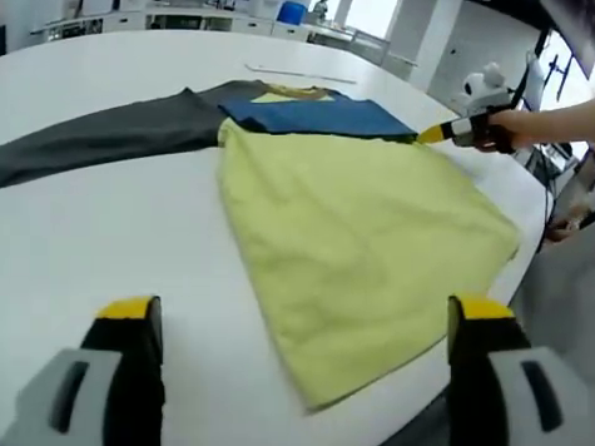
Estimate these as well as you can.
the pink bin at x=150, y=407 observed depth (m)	Not in frame.
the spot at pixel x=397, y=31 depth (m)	3.5
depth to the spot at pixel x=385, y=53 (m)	2.4
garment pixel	x=353, y=214
